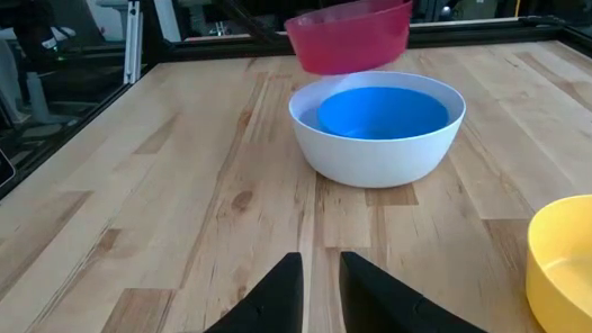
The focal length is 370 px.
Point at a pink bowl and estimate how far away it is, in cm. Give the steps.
Location: (349, 37)
Edges: (293, 49), (408, 26)
Size in pixels = sqrt((408 - 293)^2 + (49 - 26)^2) = 117 px
Actual size ≈ 10.2 cm
Depth = focal length * actual size / size in pixels = 370 * 10.2 / 117 = 32.3 cm
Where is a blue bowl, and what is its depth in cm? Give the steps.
Location: (367, 113)
Edges: (319, 113), (447, 113)
Size in pixels = 447 - 319 = 128 px
Actual size ≈ 12.6 cm
Depth = focal length * actual size / size in pixels = 370 * 12.6 / 128 = 36.4 cm
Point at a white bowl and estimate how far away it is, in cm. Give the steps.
Location: (375, 163)
Edges: (295, 129), (457, 129)
Size in pixels = 457 - 295 = 162 px
Actual size ≈ 13.6 cm
Depth = focal length * actual size / size in pixels = 370 * 13.6 / 162 = 31.1 cm
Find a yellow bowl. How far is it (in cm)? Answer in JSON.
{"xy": [584, 268], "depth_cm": 24.2}
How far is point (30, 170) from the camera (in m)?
0.412
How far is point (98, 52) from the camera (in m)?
0.756
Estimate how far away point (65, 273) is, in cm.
28.2
